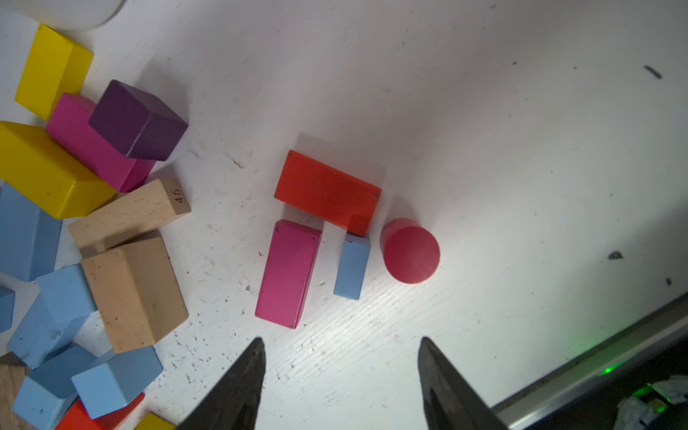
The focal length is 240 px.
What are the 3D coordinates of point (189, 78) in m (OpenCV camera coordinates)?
(-0.099, -0.081, 0.157)

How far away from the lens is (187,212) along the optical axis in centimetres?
16.3

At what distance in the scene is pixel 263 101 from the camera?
6.10 inches

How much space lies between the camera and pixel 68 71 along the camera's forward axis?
0.152 meters

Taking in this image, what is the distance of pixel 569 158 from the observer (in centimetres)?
14.3

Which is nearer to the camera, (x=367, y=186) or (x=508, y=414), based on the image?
(x=367, y=186)

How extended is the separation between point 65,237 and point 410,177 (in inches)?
9.79

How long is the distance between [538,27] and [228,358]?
0.281 m

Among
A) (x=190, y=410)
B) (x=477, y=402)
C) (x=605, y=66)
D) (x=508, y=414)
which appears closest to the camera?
(x=477, y=402)

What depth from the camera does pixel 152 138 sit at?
0.142 metres

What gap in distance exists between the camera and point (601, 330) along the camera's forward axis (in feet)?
0.502

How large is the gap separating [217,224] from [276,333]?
8.2 centimetres

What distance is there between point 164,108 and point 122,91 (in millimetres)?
20

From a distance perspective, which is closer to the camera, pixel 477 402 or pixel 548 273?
pixel 477 402

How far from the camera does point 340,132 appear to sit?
0.153 metres

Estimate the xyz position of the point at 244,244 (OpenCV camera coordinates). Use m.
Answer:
(-0.067, 0.021, 0.166)

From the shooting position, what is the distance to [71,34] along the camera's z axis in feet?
0.525
